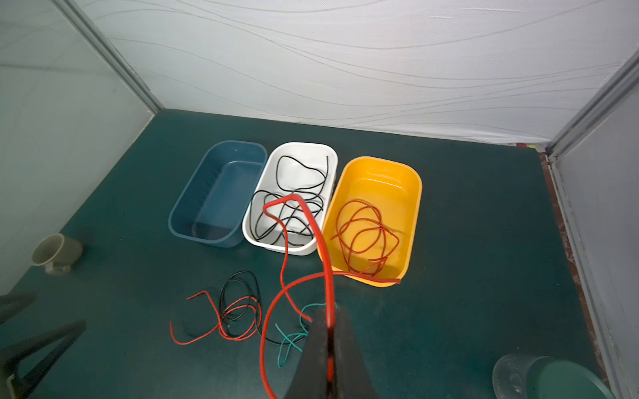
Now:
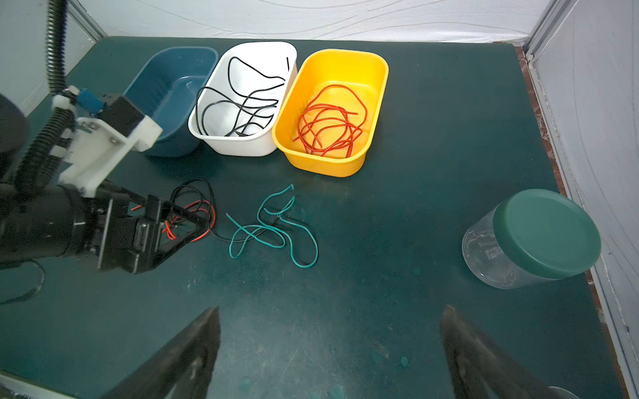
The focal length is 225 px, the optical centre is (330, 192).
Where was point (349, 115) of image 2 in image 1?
[383, 217]
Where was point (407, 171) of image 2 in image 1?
[438, 284]
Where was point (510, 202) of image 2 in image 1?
[543, 371]
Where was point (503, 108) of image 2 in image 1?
[528, 222]
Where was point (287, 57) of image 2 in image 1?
[327, 156]
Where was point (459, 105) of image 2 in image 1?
[486, 214]
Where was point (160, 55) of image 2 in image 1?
[217, 147]
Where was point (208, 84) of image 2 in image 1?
[259, 184]
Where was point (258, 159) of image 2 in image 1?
[299, 256]
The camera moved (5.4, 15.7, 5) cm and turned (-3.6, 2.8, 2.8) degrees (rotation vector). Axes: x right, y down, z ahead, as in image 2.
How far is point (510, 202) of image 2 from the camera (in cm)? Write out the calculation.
In image 1: (543, 371)
Lens distortion: small, but non-square pixels can throw off triangulation
Depth by eye ≈ 22.9 cm
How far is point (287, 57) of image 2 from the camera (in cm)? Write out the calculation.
In image 1: (327, 156)
Lens distortion: small, but non-square pixels can throw off triangulation
Depth by eye ≈ 48.0 cm
